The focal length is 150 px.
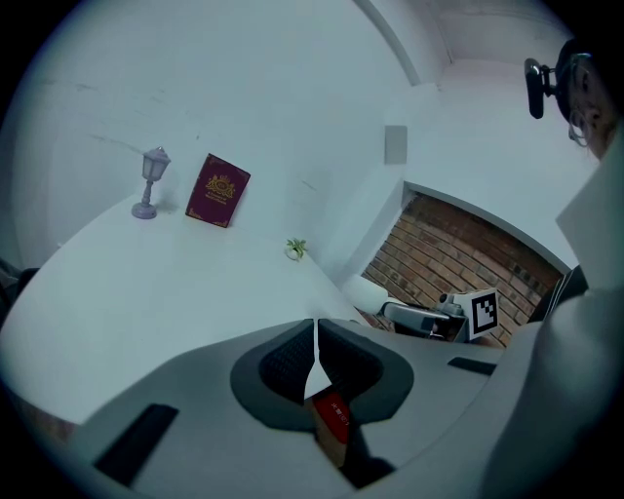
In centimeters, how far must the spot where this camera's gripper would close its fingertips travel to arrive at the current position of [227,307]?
22.2

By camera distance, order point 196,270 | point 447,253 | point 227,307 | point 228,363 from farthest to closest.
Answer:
point 447,253
point 196,270
point 227,307
point 228,363

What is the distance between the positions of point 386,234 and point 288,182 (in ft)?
2.220

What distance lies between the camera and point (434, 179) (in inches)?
23.86

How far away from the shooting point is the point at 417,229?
76.8 cm

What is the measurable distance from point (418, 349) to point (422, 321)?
0.515 feet

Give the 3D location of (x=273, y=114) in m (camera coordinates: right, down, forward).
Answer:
(-0.146, -0.488, 0.417)

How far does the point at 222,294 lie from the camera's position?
26.0 cm

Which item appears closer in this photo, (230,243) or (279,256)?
(230,243)

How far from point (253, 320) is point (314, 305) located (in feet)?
0.647

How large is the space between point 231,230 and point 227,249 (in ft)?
0.508

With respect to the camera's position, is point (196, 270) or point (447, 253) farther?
point (447, 253)

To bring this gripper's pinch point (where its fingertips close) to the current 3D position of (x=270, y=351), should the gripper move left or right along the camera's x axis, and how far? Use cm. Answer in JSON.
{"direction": "left", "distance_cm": 2.7}

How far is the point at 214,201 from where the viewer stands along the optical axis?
17.31 inches

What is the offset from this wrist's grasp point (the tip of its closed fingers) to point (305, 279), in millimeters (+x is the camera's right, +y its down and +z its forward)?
(-36, 61, 417)

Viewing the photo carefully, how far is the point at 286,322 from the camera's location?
11.54 inches

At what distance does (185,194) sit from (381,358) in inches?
25.18

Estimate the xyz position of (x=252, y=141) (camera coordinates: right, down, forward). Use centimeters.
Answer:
(-22.0, -38.1, 43.8)

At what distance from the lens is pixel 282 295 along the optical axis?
36.9 centimetres

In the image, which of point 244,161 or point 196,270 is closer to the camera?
point 196,270

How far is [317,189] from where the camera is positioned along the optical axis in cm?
67.4

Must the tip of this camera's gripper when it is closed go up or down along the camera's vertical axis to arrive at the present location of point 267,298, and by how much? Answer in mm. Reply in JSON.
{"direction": "down", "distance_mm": 66}

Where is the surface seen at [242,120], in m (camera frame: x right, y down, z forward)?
(-0.243, -0.438, 0.380)

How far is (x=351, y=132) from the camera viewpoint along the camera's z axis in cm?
59.8

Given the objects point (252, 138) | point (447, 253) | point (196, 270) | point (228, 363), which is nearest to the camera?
point (228, 363)

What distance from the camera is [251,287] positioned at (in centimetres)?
33.0

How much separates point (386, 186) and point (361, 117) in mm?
401
